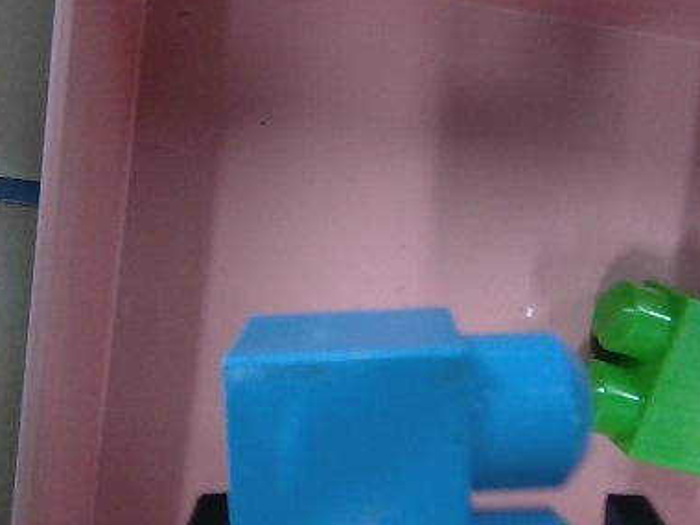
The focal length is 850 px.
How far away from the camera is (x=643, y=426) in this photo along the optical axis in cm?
31.4

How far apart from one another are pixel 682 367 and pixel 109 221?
0.209 m

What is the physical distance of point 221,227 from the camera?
1.011 feet

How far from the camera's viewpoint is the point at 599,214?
1.079 feet

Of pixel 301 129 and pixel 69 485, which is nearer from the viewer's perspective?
pixel 69 485

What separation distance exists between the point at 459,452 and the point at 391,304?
180 mm

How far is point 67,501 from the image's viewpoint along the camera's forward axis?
270mm

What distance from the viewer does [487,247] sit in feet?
1.067

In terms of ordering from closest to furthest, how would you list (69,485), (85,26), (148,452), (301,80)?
(85,26), (69,485), (301,80), (148,452)

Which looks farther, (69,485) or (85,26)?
(69,485)

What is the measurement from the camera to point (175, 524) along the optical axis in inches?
12.98

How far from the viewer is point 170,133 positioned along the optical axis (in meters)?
0.298

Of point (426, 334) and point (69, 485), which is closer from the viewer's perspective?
point (426, 334)

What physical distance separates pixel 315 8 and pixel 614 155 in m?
0.127

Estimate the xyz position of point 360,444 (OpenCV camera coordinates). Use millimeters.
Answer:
(2, 30, 142)

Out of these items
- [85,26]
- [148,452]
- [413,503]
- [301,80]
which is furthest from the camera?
[148,452]

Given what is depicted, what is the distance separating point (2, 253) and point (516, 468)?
0.705 ft

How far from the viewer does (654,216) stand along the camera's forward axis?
0.333 metres

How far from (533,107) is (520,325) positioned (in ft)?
0.277

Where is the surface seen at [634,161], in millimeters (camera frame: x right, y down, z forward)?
(110, -39, 327)

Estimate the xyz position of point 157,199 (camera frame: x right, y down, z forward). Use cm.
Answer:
(-6.8, -2.2, 30.3)

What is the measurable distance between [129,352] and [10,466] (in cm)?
6.1

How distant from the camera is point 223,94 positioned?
0.298 meters
